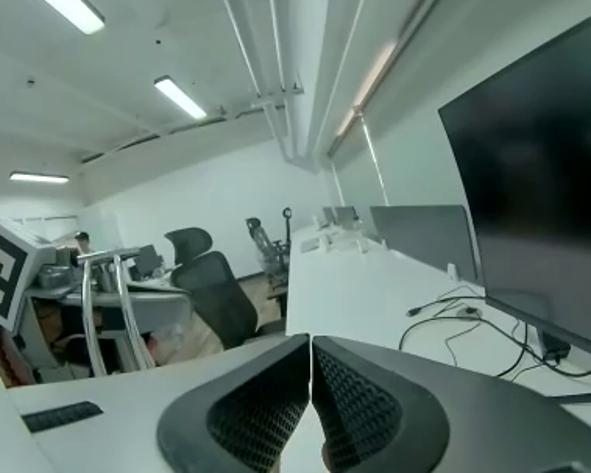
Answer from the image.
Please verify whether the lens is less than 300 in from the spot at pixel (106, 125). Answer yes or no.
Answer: yes
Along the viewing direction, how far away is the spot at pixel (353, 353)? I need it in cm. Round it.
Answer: about 9 cm
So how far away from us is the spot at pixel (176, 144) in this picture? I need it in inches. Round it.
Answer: about 161 in
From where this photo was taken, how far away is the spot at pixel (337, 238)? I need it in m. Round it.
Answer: about 1.98 m
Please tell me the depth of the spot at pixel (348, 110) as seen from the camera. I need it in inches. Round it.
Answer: about 73 in
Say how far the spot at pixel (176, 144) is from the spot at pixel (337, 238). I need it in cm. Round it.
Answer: about 381 cm
